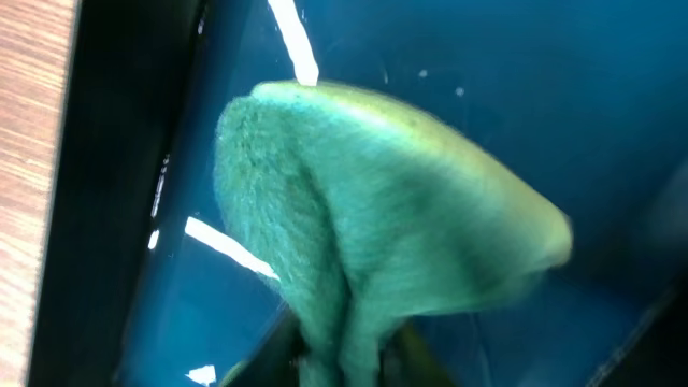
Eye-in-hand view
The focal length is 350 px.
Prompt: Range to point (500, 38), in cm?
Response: 10.3

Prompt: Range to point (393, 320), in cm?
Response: 8.2

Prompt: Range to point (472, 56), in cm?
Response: 10.6

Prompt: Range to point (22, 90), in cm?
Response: 14.2

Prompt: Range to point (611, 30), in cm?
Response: 9.7

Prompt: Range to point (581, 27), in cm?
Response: 9.8

